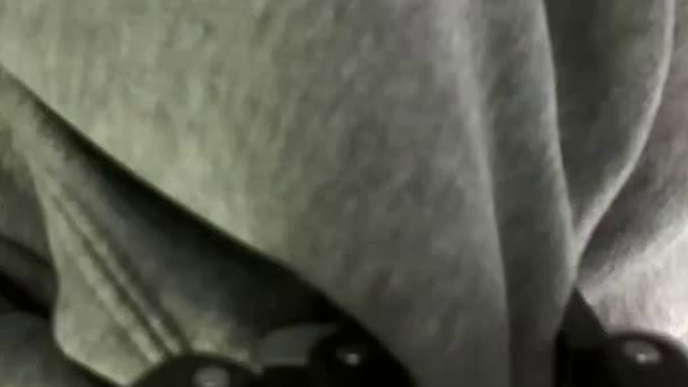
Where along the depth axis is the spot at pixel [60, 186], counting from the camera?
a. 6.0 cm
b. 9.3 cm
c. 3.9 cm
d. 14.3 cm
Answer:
d
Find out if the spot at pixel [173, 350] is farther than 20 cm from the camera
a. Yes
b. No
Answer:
b
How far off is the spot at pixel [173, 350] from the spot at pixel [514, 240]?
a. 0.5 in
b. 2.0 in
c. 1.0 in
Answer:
b
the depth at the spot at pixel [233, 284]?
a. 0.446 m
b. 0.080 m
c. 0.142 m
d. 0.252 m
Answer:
c
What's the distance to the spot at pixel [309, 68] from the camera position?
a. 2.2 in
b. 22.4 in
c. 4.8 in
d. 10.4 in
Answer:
c
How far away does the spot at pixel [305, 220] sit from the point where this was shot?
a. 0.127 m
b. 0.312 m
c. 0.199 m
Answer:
a
